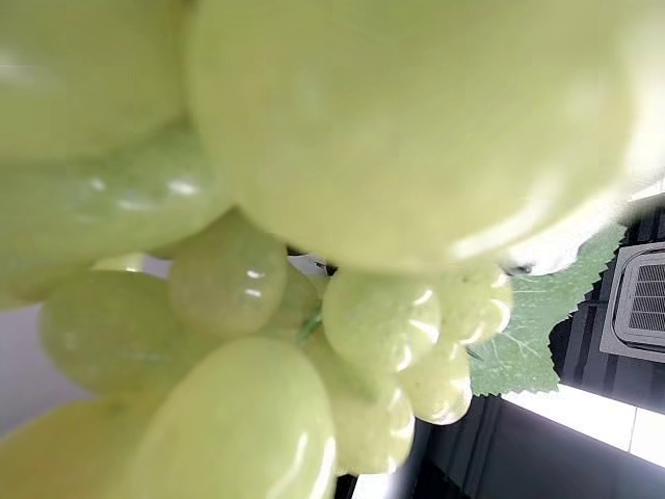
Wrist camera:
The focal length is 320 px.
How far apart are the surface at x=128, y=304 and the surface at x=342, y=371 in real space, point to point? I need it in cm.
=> 5.0 cm
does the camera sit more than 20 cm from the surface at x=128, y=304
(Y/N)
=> N
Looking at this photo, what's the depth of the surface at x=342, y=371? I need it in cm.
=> 7.5 cm
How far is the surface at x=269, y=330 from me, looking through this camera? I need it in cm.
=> 7.6 cm
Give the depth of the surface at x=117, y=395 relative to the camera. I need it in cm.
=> 6.6 cm
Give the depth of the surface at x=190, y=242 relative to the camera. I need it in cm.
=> 7.0 cm
